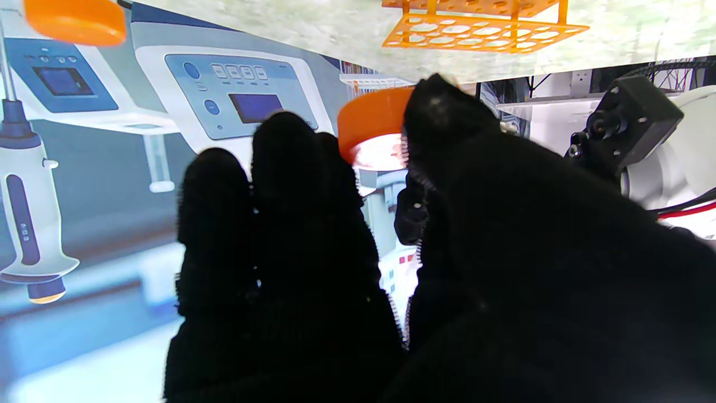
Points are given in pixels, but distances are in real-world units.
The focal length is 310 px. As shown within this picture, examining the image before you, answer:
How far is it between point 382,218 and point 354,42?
753 mm

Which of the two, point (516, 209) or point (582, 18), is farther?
point (582, 18)

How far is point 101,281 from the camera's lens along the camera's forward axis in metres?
0.469

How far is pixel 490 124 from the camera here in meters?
0.073

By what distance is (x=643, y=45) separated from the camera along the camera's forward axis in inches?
21.44

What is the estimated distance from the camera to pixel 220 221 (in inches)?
3.42

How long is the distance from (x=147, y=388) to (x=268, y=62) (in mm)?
688

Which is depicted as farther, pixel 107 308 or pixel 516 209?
pixel 107 308

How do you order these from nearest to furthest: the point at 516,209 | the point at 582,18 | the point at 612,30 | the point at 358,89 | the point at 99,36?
1. the point at 516,209
2. the point at 99,36
3. the point at 582,18
4. the point at 612,30
5. the point at 358,89

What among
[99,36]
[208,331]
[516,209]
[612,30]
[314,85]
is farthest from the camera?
[314,85]

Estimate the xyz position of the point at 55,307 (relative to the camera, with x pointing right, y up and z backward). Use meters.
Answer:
(-0.429, -0.149, -0.428)

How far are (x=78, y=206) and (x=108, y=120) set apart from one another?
139mm

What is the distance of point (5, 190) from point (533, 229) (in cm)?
59.1

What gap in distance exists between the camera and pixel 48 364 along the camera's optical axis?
0.424 meters

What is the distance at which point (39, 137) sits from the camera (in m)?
0.411

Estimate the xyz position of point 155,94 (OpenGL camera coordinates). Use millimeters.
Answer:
(-343, 184, -519)

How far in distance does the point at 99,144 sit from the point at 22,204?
123 millimetres

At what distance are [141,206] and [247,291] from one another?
1.732ft

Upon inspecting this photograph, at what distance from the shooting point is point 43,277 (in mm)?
419

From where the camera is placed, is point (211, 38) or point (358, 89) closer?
point (211, 38)

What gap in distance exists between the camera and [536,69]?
740mm

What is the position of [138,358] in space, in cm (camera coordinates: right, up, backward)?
(-36.5, -26.2, -50.8)

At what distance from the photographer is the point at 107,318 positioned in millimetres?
475
